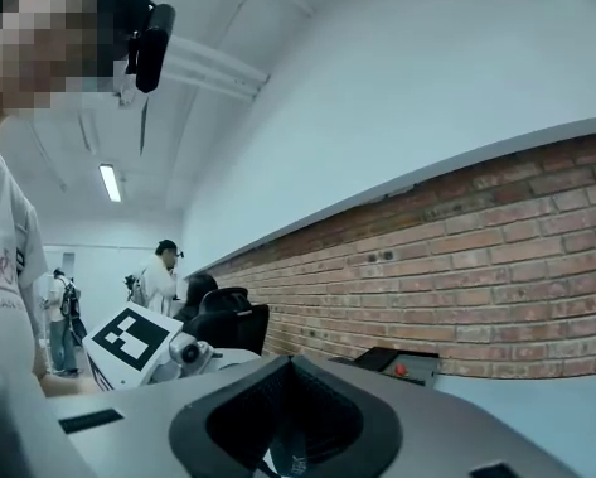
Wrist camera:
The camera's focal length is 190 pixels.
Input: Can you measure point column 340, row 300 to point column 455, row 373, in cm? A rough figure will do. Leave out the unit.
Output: 56
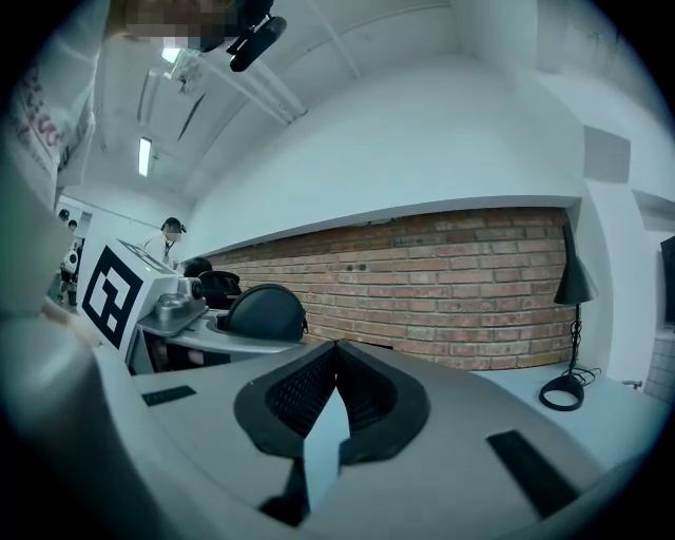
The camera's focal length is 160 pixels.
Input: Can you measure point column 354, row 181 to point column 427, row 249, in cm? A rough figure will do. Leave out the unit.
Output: 49
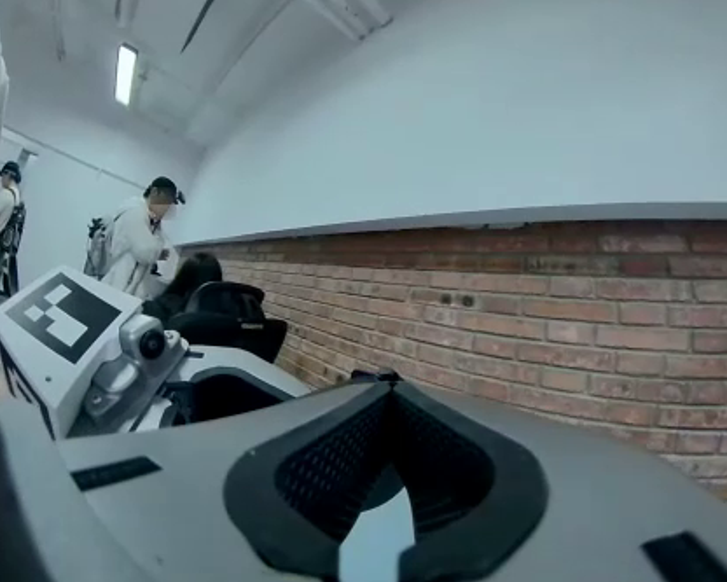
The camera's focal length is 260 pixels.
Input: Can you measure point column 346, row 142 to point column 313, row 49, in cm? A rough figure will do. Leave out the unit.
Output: 167
